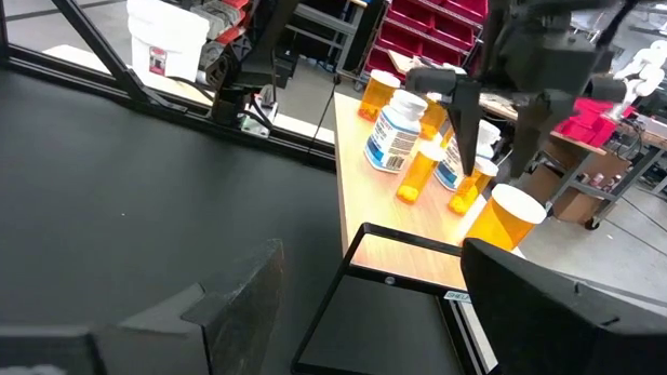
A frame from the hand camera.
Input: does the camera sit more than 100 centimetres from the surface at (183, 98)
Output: No.
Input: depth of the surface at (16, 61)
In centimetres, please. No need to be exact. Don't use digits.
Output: Fifty-six centimetres.
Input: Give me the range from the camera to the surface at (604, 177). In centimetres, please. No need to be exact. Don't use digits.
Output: Three hundred three centimetres.
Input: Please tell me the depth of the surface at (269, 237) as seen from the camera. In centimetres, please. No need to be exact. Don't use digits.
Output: Forty-six centimetres.
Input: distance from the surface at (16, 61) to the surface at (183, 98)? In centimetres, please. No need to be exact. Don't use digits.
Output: Twenty-five centimetres.
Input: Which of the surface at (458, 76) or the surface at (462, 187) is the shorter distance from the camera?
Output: The surface at (458, 76).
